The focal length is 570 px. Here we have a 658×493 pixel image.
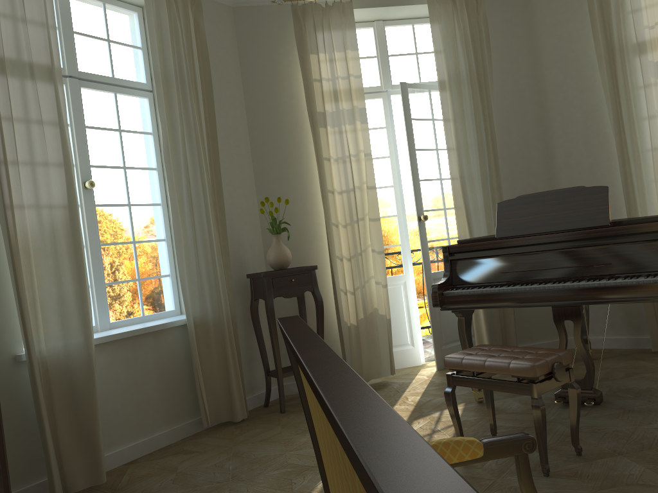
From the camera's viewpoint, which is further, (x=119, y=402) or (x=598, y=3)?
(x=598, y=3)

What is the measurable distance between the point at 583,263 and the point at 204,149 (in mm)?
2813

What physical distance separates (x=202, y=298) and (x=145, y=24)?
231 cm

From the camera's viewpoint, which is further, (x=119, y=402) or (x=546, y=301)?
(x=119, y=402)

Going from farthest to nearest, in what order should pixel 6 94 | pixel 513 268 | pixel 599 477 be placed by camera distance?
pixel 513 268, pixel 6 94, pixel 599 477

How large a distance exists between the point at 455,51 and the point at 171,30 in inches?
98.4

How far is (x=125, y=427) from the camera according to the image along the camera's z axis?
3.82m

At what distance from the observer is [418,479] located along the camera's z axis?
0.35 meters

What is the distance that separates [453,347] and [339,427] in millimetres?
5113

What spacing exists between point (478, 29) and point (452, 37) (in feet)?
0.81

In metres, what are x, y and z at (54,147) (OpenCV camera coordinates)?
(-1.64, -0.59, 3.42)

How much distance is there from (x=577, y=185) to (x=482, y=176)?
3.04ft

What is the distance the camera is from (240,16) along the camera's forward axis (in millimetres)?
5086

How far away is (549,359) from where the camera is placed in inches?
112

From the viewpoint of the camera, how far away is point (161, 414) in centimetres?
405

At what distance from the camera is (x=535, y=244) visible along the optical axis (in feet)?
12.2

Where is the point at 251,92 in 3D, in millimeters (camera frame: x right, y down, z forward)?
(-691, -1373, 5085)

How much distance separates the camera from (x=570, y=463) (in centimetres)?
290

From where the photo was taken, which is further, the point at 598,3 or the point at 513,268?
the point at 598,3

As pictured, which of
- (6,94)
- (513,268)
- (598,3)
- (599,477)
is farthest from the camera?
(598,3)

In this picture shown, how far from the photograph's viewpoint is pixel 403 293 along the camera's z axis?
5.56 m

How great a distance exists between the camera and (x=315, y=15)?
5.00 metres

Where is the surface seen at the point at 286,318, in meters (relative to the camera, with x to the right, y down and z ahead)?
(-0.10, 0.17, 1.35)
